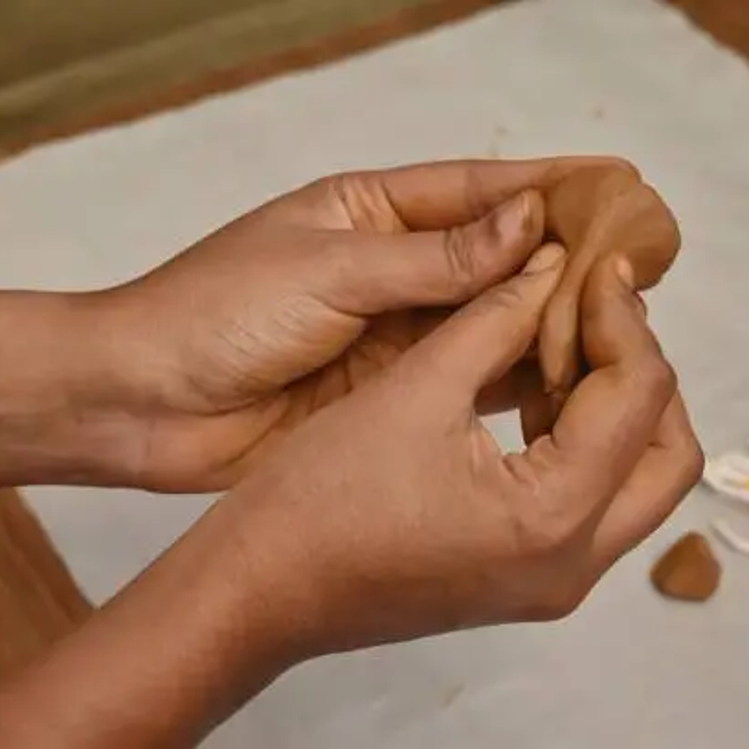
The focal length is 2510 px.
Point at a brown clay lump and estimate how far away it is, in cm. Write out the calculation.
Pixel: (687, 570)
Edges: (659, 592), (711, 551)
Size in the image = √((711 − 659)² + (592 − 551)²) = 66 px
Physical size ≈ 2.2 cm
Distance = focal length × physical size ÷ size in the image = 2510 × 2.2 ÷ 66 = 83.7 cm
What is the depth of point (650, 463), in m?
0.712
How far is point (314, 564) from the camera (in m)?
0.668
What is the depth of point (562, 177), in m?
0.757
